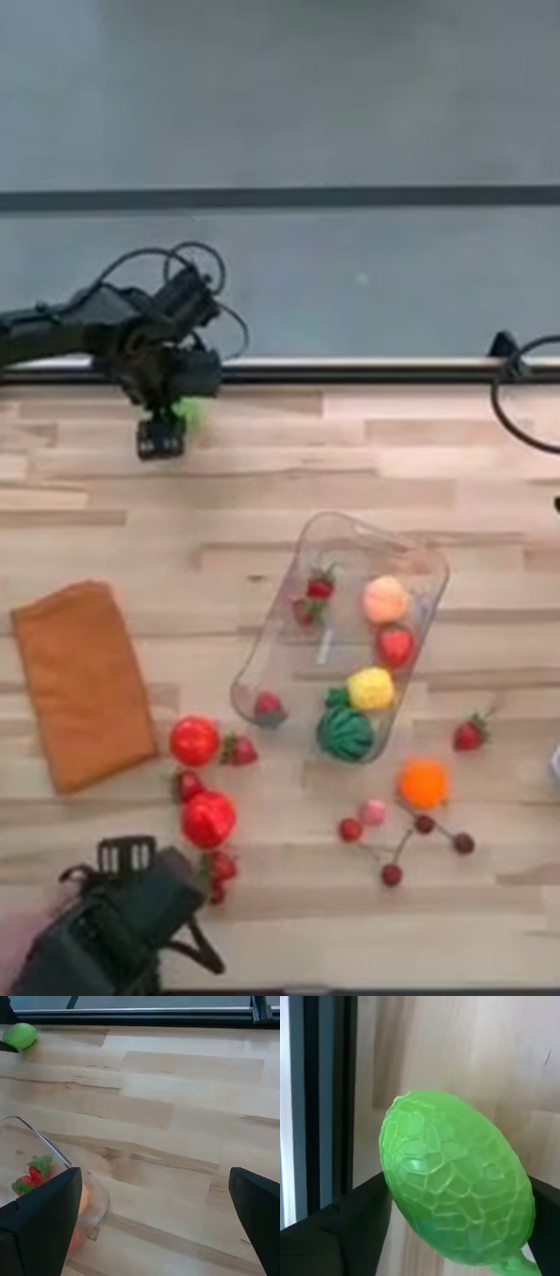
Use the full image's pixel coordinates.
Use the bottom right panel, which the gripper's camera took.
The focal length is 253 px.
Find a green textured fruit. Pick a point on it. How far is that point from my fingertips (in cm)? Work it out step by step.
Where the fingertips would meet: at (453, 1182), depth: about 11.0 cm
Green textured fruit: at (456, 1179), depth: about 7.6 cm
Ahead = object depth - fingertip depth = 7.6 - 11.0 = -3.4 cm
Right of the fingertips: about -0.2 cm
Down from the fingertips: about -0.7 cm
Straight-line distance = sqrt(ahead^2 + right^2 + down^2) = sqrt((-3.4)^2 + (-0.2)^2 + (-0.7)^2) = 3.5 cm
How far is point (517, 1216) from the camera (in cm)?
8.0
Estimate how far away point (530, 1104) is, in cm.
11.1
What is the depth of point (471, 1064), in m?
0.111
